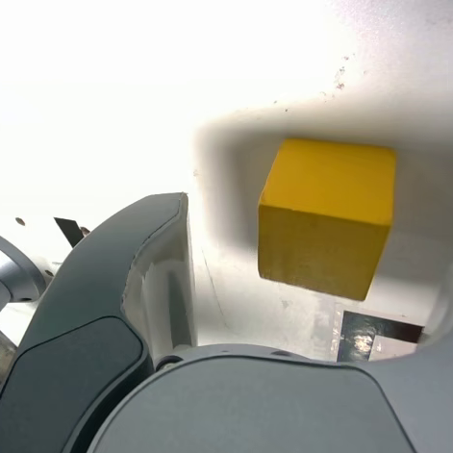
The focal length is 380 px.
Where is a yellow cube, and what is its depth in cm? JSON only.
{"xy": [326, 201], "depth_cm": 11.3}
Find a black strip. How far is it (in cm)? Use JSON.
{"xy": [69, 228], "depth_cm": 26.5}
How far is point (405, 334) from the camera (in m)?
0.20
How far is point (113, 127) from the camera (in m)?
0.18
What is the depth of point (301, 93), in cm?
13.4
